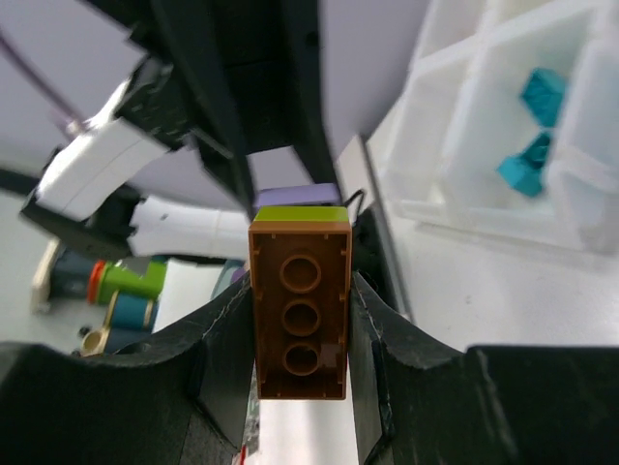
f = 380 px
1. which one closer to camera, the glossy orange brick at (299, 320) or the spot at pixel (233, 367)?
spot at pixel (233, 367)
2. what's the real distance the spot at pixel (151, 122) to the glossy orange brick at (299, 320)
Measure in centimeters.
24.4
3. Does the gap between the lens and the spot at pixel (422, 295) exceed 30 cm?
Yes
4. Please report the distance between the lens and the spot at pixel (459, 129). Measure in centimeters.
36.5
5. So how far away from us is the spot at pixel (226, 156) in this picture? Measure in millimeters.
163
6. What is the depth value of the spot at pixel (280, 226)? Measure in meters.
0.123
